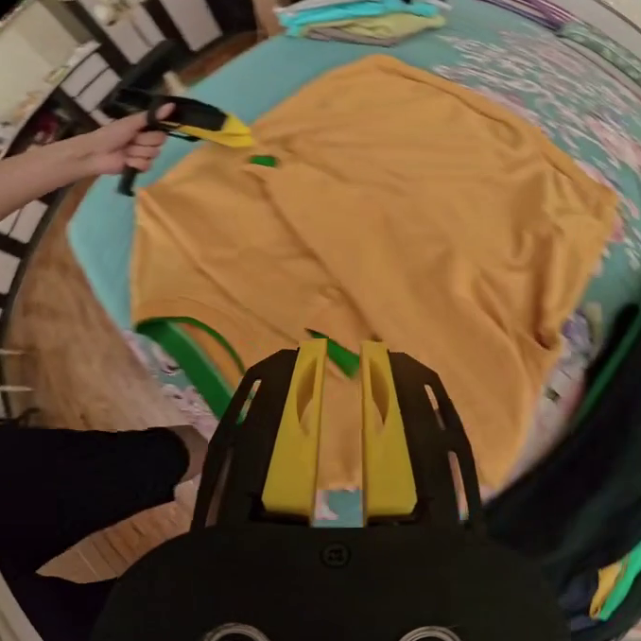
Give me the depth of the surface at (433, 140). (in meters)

About 0.297 meters

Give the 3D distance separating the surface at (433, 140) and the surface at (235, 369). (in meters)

About 0.378 meters

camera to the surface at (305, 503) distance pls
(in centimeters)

About 5.5 centimeters

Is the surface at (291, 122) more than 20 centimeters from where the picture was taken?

Yes

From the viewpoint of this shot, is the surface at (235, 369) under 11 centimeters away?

No

